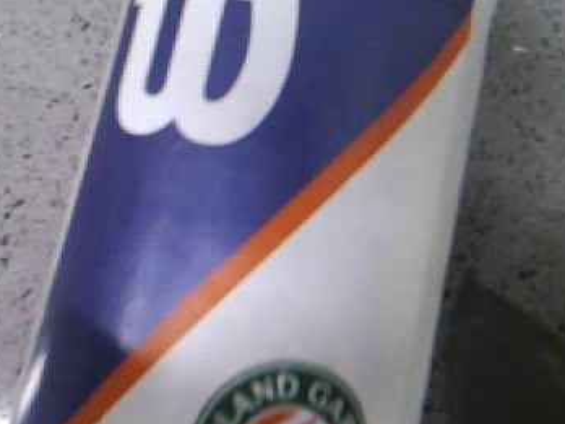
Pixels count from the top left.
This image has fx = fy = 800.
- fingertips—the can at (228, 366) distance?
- 0.3 in.
